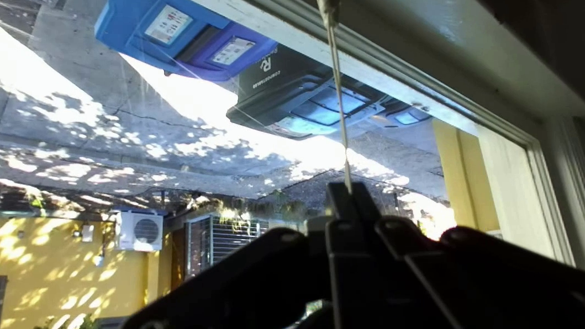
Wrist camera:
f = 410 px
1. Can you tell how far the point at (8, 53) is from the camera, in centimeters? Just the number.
299.4
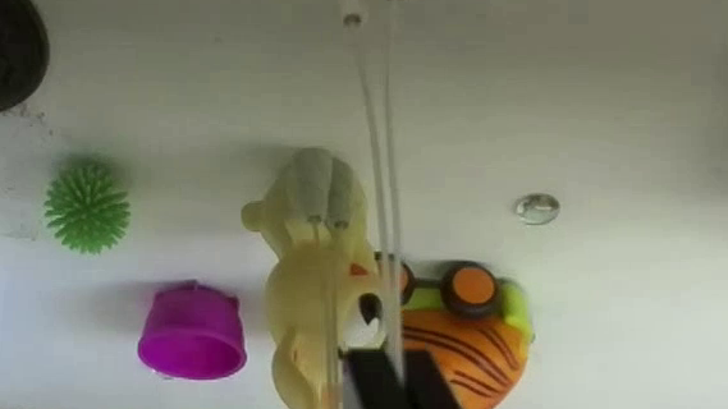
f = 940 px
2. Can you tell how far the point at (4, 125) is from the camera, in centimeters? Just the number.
38.0
